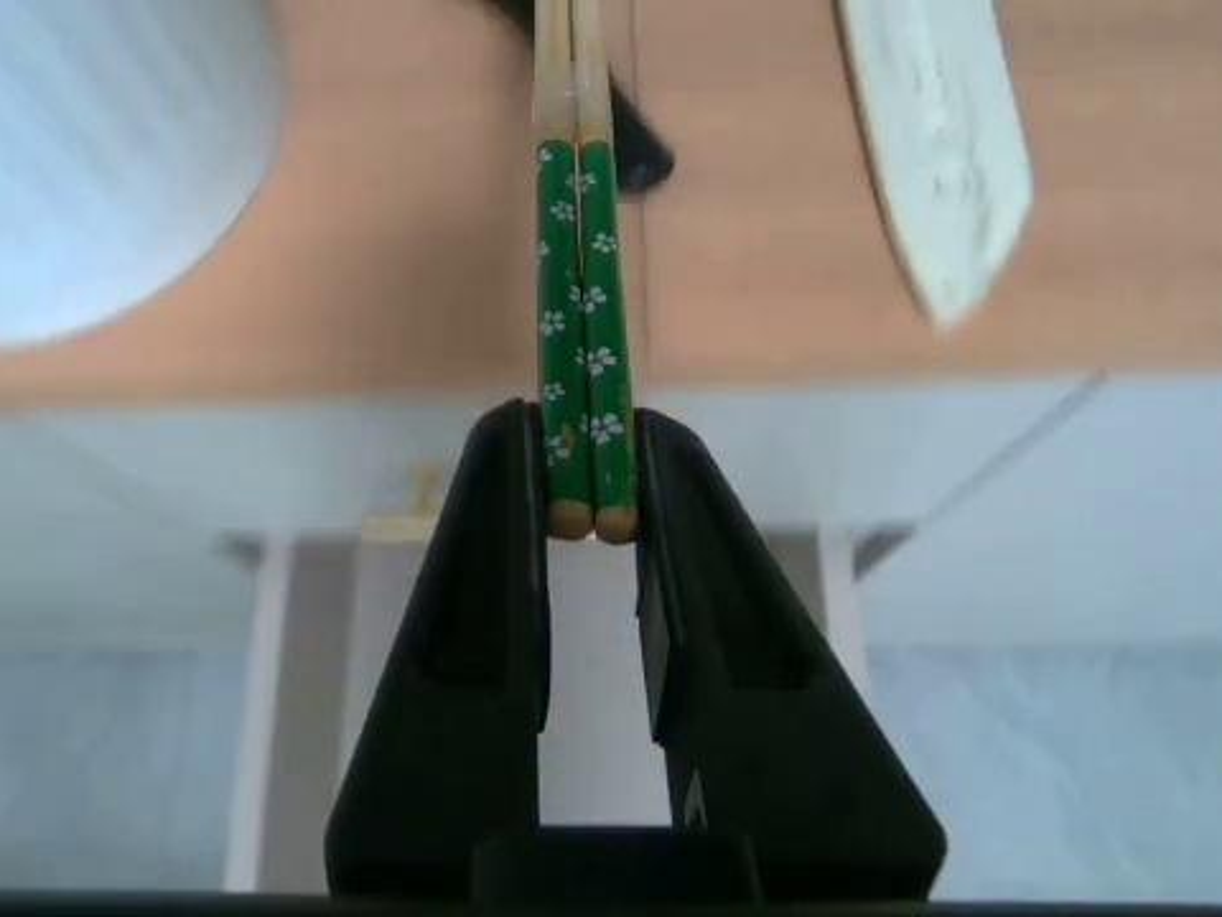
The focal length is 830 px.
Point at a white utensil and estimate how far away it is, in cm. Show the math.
Position in the image: (933, 143)
Endpoints: (872, 168), (1021, 135)
Size in the image = sqrt((1021 - 872)**2 + (168 - 135)**2) = 153 px
Actual size ~ 5.1 cm
Depth = focal length * actual size / size in the image = 830 * 5.1 / 153 = 27.7 cm
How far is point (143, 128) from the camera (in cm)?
23.4
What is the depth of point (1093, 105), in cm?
30.2
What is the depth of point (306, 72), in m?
0.315
